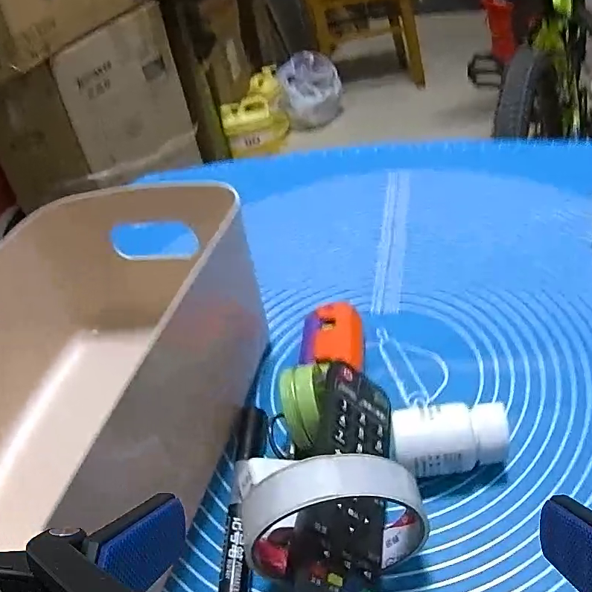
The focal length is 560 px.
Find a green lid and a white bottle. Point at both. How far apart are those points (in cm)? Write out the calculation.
Green lid: pixel (299, 396), depth ≈ 29.8 cm
White bottle: pixel (448, 437), depth ≈ 28.0 cm
Offset across the image ≈ 8.0 cm
Depth offset = 29.8 - 28.0 = 1.8 cm
Distance = √(offset across the image² + depth offset²) = √(8.0² + 1.8²) = 8.2 cm
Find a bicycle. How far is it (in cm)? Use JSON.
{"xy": [560, 35], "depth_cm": 84.8}
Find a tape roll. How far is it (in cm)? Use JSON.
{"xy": [333, 482], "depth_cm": 21.3}
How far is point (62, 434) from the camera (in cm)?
35.9
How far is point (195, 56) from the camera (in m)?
1.240
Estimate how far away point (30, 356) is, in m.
0.374
